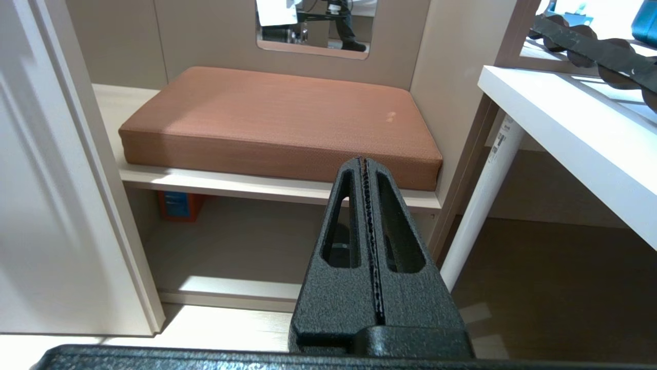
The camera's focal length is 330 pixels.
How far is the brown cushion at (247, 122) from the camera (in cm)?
72.9
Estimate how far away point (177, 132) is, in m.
0.672
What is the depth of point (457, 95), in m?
0.662
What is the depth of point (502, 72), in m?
0.511
